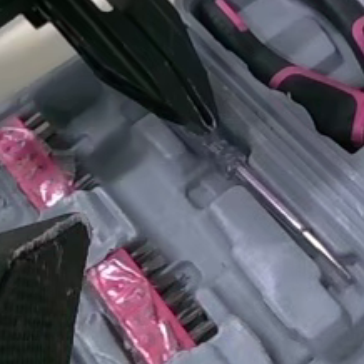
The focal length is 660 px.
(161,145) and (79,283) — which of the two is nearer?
(79,283)

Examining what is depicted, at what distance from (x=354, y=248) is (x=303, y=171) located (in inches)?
1.42

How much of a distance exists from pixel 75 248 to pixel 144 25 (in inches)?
5.77

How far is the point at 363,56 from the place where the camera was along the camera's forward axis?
0.26 m

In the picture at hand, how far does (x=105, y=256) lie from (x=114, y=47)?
0.07m

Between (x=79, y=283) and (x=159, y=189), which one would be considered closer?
(x=79, y=283)

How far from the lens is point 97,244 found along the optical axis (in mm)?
242

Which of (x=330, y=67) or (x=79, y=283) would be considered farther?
(x=330, y=67)

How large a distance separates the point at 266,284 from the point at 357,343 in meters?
0.04

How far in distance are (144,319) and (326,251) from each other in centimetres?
6.5

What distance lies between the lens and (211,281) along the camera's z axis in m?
0.23

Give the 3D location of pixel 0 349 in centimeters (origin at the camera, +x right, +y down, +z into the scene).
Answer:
(-1.9, 1.8, 7.1)

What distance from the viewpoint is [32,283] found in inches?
3.19

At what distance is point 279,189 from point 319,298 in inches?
1.76

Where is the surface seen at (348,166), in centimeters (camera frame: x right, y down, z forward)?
(6.0, -0.5, 23.2)

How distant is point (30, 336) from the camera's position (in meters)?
0.08

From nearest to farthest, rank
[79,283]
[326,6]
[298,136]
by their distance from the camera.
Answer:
[79,283] → [298,136] → [326,6]

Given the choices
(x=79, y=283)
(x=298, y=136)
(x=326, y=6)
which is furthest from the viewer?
(x=326, y=6)

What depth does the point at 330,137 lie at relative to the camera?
24.7cm

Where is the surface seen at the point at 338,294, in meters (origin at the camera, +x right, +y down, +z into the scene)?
(0.051, 0.038, 0.212)

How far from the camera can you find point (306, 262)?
0.22 m

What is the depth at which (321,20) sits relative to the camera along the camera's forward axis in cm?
28.1

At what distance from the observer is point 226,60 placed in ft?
0.90
